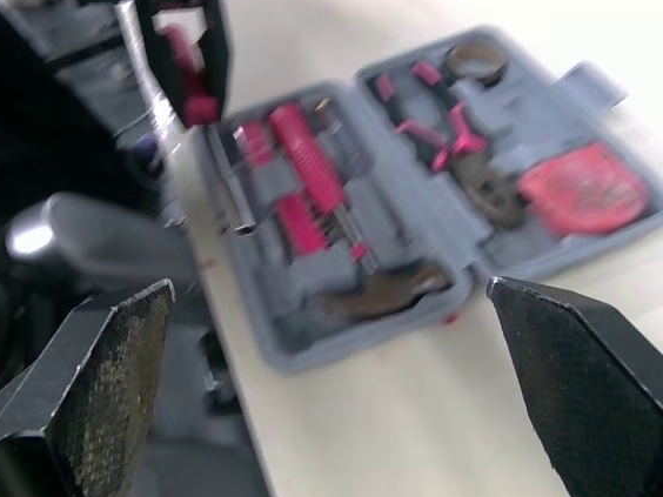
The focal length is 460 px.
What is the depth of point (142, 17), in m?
0.242
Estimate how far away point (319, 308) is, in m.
0.256
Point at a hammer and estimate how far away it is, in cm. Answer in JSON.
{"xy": [387, 294], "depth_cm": 24.7}
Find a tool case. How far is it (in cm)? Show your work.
Position in the image: (413, 213)
Edge pixels: (231, 256), (600, 125)
Apparent span = √((600 - 231)² + (256 - 125)²) = 392 px
Real span ≈ 24.2 cm
Distance from the camera = focal length × real span / apparent span = 460 × 24.2 / 392 = 28.4 cm
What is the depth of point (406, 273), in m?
0.255
